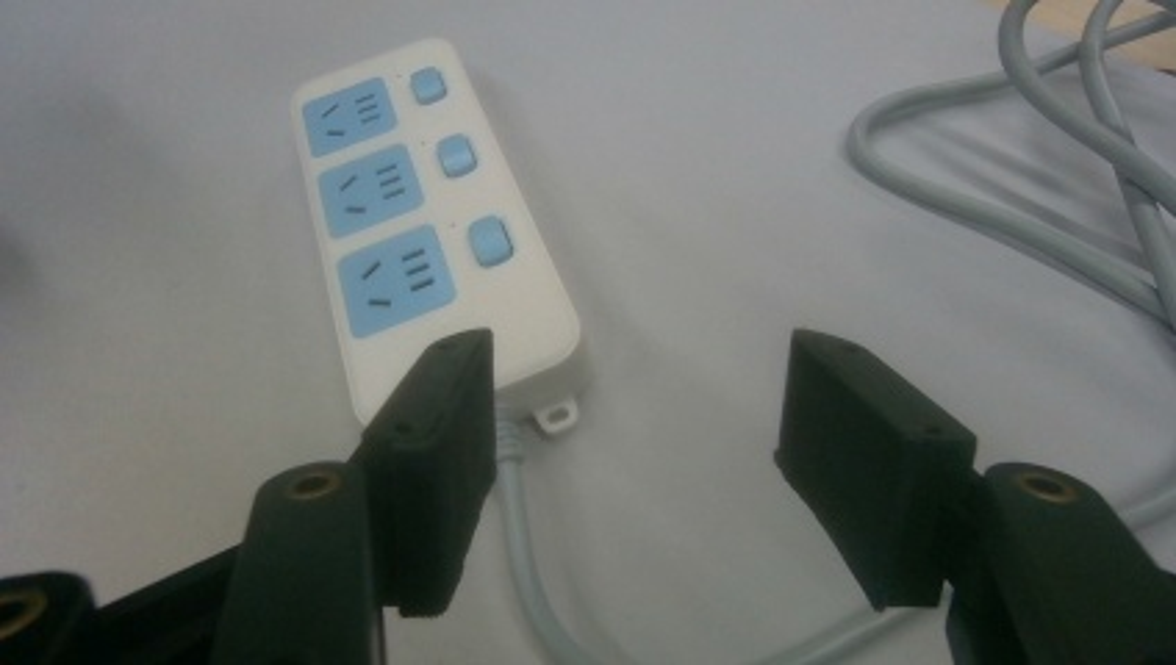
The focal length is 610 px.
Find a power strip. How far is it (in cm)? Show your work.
Pixel: (439, 270)
Opposite edges: (326, 274), (535, 226)
Apparent size = √((535 - 326)² + (274 - 226)²) = 214 px
Physical size ≈ 7.1 cm
Distance = focal length · physical size / apparent size = 610 · 7.1 / 214 = 20.2 cm
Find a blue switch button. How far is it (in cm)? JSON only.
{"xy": [492, 245], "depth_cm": 19.3}
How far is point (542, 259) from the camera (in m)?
0.190
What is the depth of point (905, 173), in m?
0.230
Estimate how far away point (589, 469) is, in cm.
19.1
